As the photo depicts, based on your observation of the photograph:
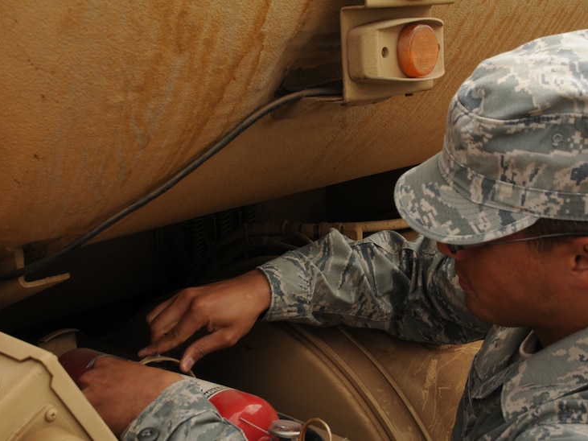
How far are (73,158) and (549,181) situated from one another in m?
0.59

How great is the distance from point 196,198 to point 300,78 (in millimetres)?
312

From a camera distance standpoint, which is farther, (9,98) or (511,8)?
(511,8)

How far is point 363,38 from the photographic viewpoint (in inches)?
35.9

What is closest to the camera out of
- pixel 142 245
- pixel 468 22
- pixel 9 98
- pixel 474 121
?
pixel 9 98

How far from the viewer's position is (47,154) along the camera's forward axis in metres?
0.81

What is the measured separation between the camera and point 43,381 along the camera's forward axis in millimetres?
833

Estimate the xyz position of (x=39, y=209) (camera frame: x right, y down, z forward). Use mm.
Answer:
(-335, -14, 892)

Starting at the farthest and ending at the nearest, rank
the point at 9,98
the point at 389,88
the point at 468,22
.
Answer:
the point at 468,22, the point at 389,88, the point at 9,98

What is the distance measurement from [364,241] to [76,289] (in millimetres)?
904

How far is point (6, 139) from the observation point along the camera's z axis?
759mm

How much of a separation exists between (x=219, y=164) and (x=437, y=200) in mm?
377

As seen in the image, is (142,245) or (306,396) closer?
(306,396)

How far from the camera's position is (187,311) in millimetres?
1195

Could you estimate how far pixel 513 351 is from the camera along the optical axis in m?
1.13

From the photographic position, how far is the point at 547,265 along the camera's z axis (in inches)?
34.3

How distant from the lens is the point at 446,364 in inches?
61.1

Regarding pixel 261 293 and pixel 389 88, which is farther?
pixel 261 293

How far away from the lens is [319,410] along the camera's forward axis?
1.41 meters

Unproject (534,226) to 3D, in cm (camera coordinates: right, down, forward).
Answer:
(31, 1, 86)

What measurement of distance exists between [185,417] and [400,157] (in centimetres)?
90

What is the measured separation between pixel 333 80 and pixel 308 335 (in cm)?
62

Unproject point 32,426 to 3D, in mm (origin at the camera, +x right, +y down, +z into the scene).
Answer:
(-318, 250, 825)
